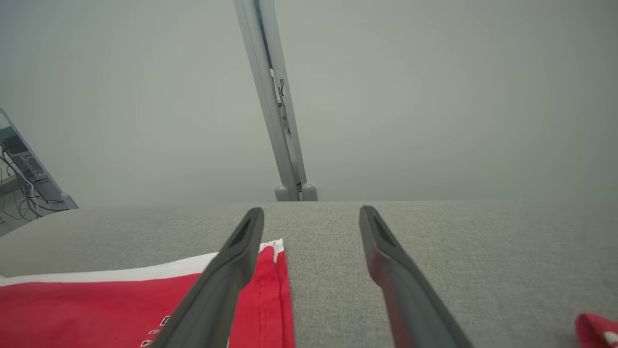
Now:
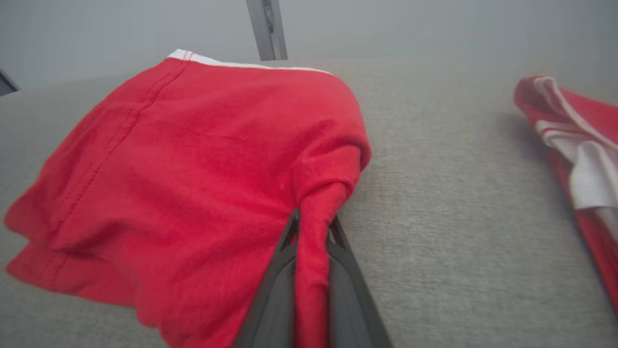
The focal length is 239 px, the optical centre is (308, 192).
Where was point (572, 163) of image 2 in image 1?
out of view
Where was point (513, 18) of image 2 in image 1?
[529, 140]
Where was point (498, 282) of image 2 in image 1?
out of view
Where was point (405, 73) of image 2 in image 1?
[428, 240]
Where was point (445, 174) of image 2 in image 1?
out of view
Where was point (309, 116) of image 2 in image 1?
out of view
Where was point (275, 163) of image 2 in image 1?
out of view
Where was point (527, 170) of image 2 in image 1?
out of view
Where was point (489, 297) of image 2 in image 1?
out of view
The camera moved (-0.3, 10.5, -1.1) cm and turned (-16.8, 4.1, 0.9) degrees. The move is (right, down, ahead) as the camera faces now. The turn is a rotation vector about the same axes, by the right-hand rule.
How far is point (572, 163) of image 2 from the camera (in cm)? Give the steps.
Match in image 1: out of view, so can't triangulate
Depth by eye ≈ 12.8 cm
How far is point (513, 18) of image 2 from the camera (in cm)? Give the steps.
Match in image 1: (529, 140)
Lens distortion: too large to triangulate
Depth by eye ≈ 44.9 cm
